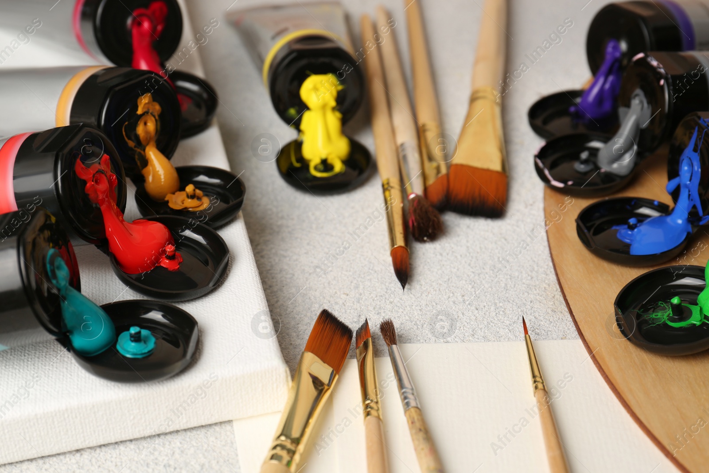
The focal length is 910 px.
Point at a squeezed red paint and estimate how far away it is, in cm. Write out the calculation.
Position in the image: (124, 234)
Endpoints: (77, 159), (169, 269)
Span in pixels = √((169 - 77)² + (269 - 159)²) = 143 px
Actual span ≈ 4.5 cm
Distance = focal length · actual span / span in pixels = 910 · 4.5 / 143 = 28.6 cm
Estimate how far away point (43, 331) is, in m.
0.254
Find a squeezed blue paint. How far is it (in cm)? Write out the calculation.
Position in the image: (79, 312)
Endpoints: (48, 252), (101, 352)
Span in pixels = √((101 - 48)² + (352 - 252)²) = 113 px
Actual span ≈ 3.2 cm
Distance = focal length · actual span / span in pixels = 910 · 3.2 / 113 = 25.8 cm
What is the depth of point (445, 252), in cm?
32.8
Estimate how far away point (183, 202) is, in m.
0.321
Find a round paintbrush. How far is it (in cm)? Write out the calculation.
Position in the image: (386, 151)
Endpoints: (367, 15), (405, 285)
Span in pixels = √((405 - 367)² + (285 - 15)²) = 273 px
Actual span ≈ 10.8 cm
Distance = focal length · actual span / span in pixels = 910 · 10.8 / 273 = 36.0 cm
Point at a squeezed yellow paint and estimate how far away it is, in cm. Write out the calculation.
Position in the image: (157, 160)
Endpoints: (138, 99), (179, 209)
Span in pixels = √((179 - 138)² + (209 - 99)²) = 117 px
Actual span ≈ 4.1 cm
Distance = focal length · actual span / span in pixels = 910 · 4.1 / 117 = 31.9 cm
